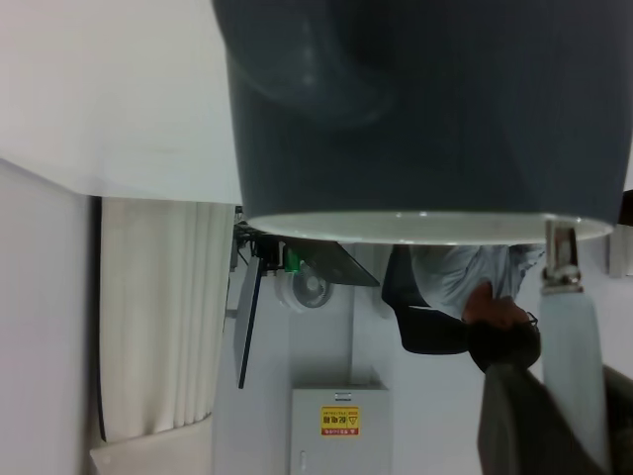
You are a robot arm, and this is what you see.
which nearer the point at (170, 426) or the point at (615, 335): the point at (170, 426)
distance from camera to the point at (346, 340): 138 in
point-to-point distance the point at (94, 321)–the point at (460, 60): 35 in
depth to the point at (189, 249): 36 in
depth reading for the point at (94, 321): 36 in
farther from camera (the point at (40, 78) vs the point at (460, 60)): the point at (40, 78)
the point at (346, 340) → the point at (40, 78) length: 128 in
